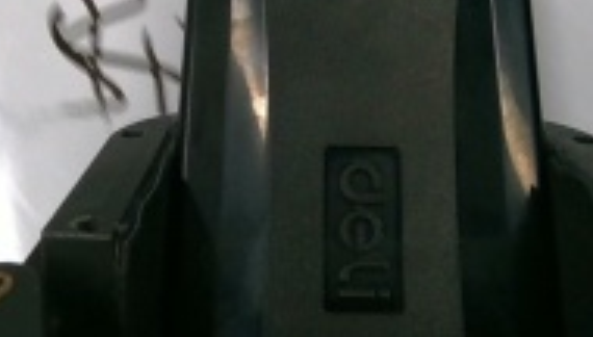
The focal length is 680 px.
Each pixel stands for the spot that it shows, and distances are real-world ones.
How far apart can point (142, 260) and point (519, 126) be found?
0.046 m

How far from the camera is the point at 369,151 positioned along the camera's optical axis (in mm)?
78

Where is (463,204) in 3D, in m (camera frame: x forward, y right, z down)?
(0.078, 0.019, 0.004)

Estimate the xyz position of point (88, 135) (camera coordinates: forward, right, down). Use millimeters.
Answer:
(118, -36, -6)

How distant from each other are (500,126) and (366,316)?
0.027m

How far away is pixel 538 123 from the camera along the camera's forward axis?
0.082 m

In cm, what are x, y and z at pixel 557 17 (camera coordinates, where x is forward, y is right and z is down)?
(12.7, 4.9, -2.9)

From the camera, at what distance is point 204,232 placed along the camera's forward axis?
0.077 meters

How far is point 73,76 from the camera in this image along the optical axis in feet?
0.395

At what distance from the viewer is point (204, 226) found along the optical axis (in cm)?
7.7

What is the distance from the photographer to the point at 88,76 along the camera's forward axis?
12.0 cm

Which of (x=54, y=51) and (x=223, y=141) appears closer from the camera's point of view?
(x=223, y=141)

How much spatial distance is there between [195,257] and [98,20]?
0.210ft

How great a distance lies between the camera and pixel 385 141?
0.258 feet

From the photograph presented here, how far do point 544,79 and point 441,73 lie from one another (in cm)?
5.2

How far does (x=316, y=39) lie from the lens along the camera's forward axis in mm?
82

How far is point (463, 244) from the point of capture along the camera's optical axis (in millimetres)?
76

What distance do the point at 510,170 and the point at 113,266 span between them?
0.149ft

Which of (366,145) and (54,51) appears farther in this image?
(54,51)
